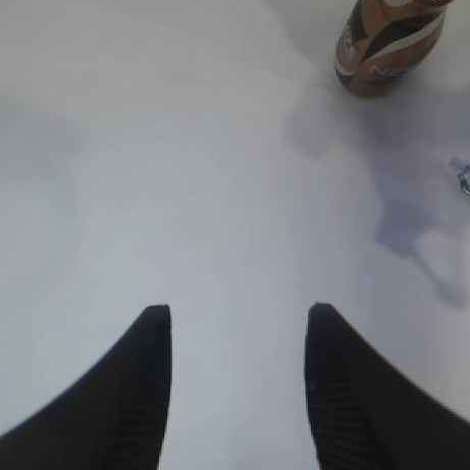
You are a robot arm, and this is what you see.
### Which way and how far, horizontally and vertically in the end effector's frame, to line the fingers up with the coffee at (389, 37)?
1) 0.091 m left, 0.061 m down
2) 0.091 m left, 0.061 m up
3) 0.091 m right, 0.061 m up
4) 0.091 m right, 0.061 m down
3

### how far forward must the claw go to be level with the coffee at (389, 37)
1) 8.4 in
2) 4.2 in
1

